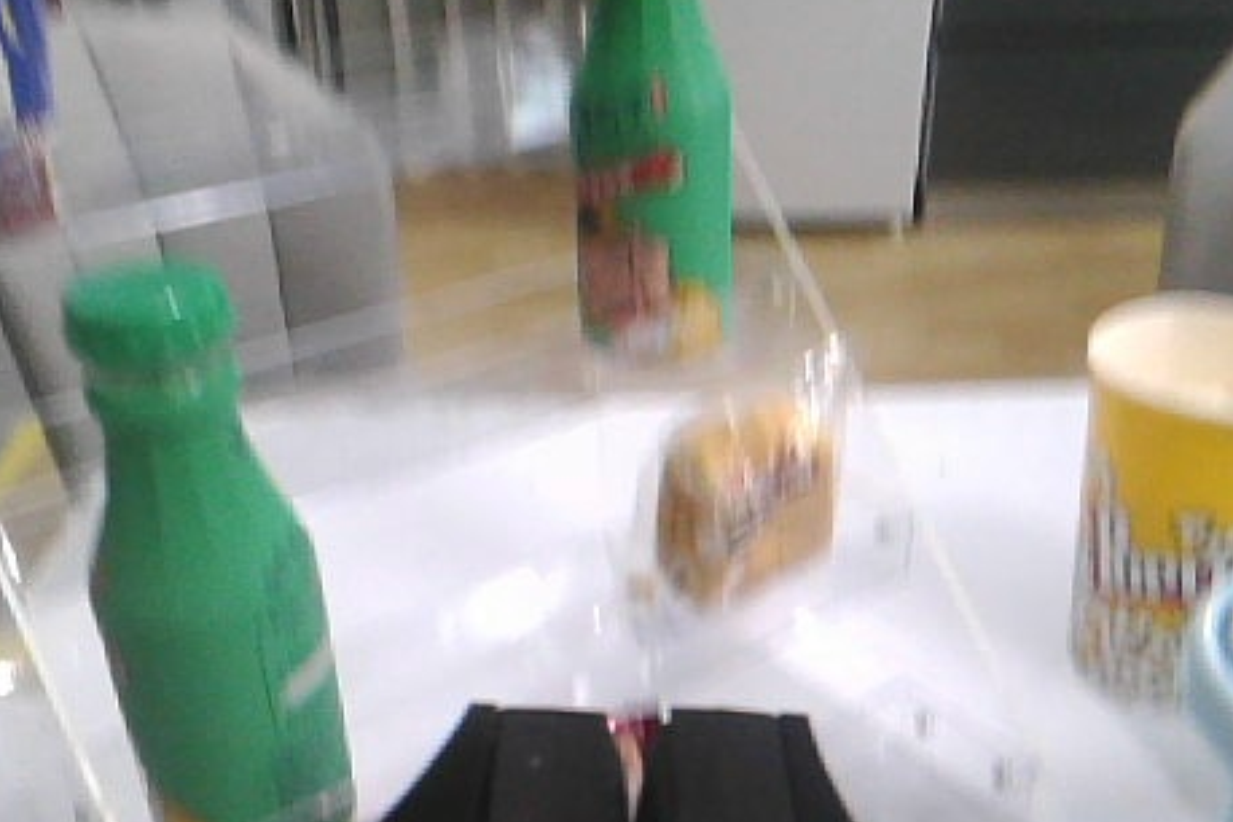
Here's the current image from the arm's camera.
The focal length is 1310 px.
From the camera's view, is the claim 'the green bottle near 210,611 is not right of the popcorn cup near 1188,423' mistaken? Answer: no
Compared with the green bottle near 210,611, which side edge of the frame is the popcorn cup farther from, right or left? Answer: left
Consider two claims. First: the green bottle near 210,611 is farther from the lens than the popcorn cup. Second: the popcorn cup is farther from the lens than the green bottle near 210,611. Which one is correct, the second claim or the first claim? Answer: the second claim
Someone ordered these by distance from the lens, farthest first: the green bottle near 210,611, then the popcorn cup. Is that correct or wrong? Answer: wrong
